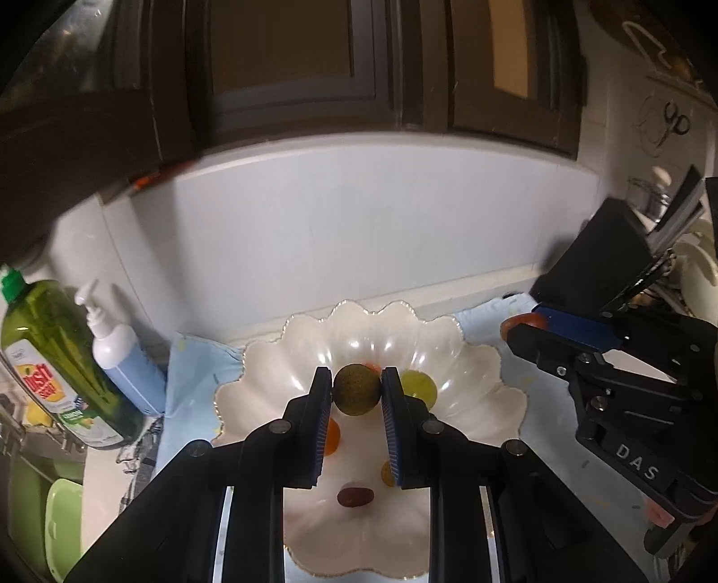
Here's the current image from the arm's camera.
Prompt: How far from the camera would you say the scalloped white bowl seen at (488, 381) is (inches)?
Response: about 9.7 inches

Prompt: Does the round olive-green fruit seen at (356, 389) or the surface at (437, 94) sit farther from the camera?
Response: the surface at (437, 94)

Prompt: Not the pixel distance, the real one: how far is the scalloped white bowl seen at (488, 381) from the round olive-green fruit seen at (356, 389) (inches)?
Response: about 7.8 inches

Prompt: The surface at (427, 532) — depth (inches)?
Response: about 6.2 inches

